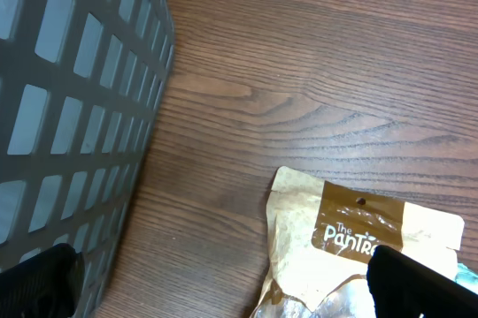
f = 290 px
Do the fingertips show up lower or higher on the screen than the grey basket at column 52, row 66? lower
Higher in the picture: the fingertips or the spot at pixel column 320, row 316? the fingertips
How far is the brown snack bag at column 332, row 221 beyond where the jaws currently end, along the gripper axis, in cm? 12 centimetres
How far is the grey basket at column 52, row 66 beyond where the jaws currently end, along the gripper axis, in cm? 5 centimetres
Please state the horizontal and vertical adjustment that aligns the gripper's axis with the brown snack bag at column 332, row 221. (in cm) 10 centimetres right / 8 centimetres down
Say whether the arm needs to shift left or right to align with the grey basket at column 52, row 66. left
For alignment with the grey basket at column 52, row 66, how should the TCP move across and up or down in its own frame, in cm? 6 centimetres left / 6 centimetres up
